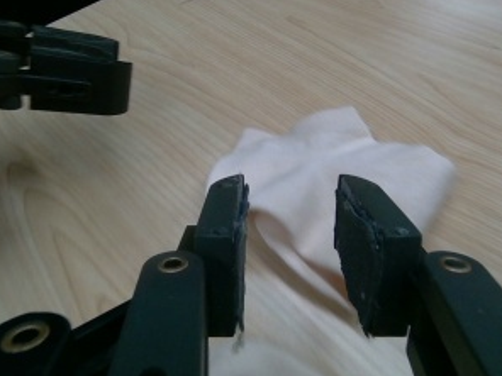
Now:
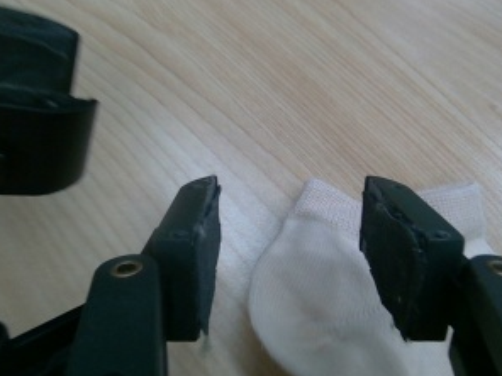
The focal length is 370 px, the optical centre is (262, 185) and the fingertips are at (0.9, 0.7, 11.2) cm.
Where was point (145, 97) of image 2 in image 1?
[179, 105]
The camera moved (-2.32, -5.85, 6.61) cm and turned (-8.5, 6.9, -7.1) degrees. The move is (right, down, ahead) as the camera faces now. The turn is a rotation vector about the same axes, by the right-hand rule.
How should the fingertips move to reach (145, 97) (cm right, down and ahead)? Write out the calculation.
Same point in image 1: (179, 105)
Lens distortion: small
Corrected for the turn = (179, 105) rotated by (8.5, -6.9, 7.1) degrees = (141, 28)
Parallax in y = 28 - 97 = -69 px
Pixels from centre = 28 - 185 = -157 px
Depth = (focal length * move down - pixels from centre * move ahead) / parallax = (370 * (-5.85) - (-157) * 6.61) / (-69) = (-2164.5 - (-1037.77)) / (-69) = -1126.73 / (-69) = 16.3 cm
Right of the camera = (x - centre x) * depth / focal length = (145 - 262) * 16.3 / 370 = -5.2 cm
Down from the camera = (y - centre y) * depth / focal length = (97 - 185) * 16.3 / 370 = -3.9 cm
From the fingertips = (right, down, depth) - fingertips = (-5.2, -3.9, 16.3) - (0.9, 0.7, 11.2) = (-6.1, -4.6, 5.1) cm
Between the fingers? no
